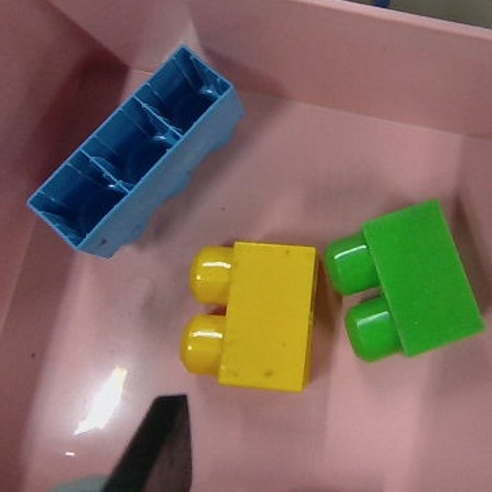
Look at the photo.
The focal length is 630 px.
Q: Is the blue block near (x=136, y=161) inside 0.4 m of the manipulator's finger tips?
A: Yes.
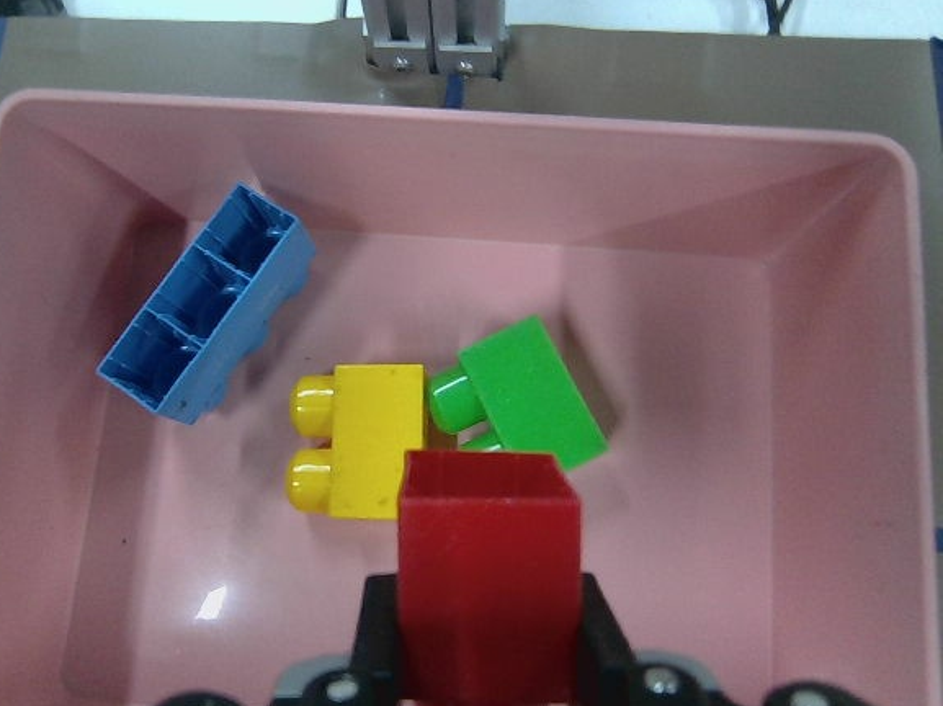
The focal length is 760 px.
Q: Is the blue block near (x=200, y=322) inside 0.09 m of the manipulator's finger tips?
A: No.
